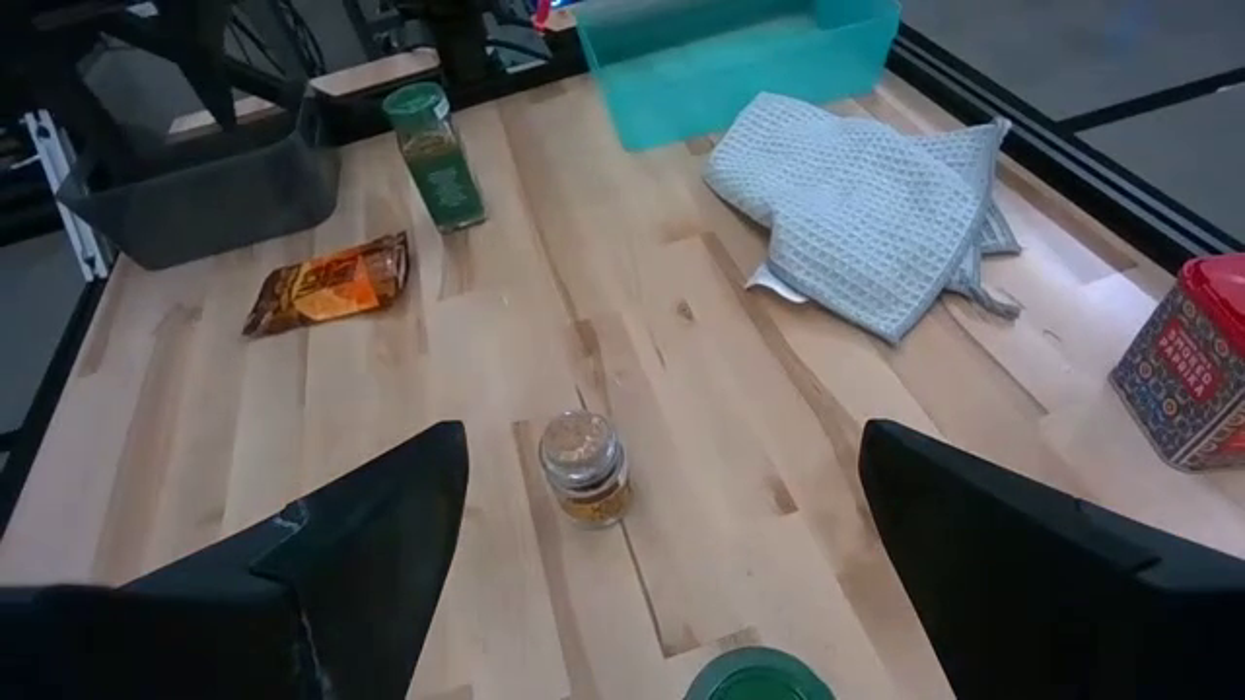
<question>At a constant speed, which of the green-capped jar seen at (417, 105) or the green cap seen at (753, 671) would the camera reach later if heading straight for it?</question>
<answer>the green-capped jar</answer>
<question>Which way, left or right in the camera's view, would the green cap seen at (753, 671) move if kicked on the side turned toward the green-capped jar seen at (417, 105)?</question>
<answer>right</answer>
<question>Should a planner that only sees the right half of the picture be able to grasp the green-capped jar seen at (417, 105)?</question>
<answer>no</answer>
